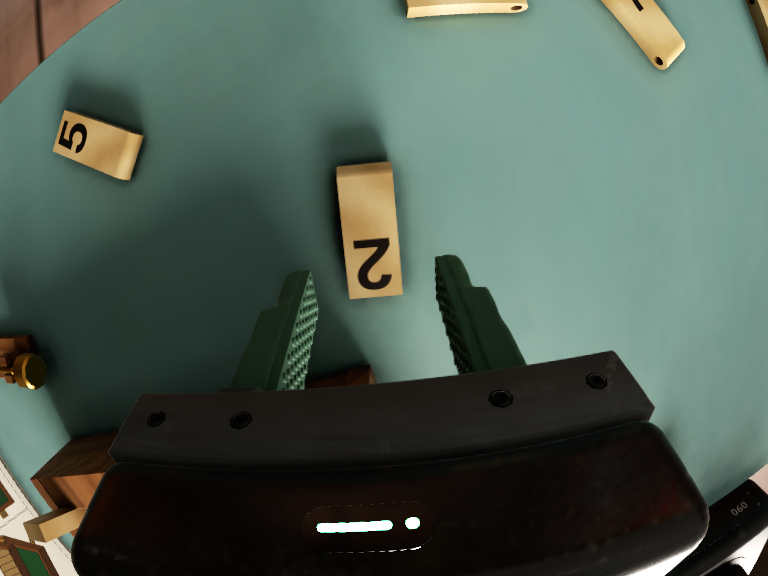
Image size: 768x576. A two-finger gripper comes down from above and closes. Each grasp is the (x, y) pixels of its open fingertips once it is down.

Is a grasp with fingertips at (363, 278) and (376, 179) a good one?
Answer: No

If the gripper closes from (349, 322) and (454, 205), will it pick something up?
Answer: No

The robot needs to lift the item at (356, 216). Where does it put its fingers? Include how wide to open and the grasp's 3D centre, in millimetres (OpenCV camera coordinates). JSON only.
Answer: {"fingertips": [[323, 233], [417, 225]], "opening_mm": 52, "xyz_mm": [-8, -32, 212]}

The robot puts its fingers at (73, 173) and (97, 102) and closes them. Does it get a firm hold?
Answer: Yes

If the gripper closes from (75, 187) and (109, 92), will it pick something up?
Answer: Yes

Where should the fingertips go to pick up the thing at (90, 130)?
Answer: [[90, 181], [113, 106]]

